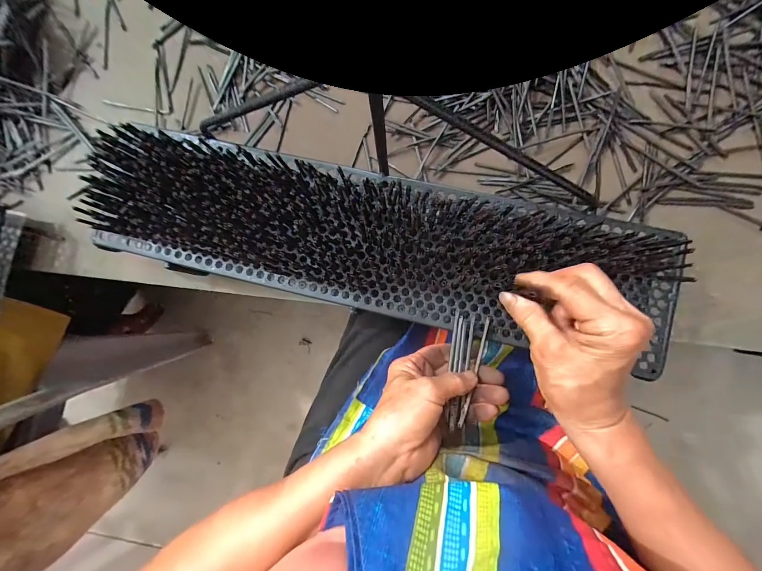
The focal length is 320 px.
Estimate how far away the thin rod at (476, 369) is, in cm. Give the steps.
Endpoints: (488, 318), (459, 428)
Physical size ≈ 10.8 cm
Apparent size = sqrt((488 - 459)^2 + (428 - 318)^2) = 114 px
Depth = focal length * physical size / apparent size = 320 * 10.8 / 114 = 30.3 cm
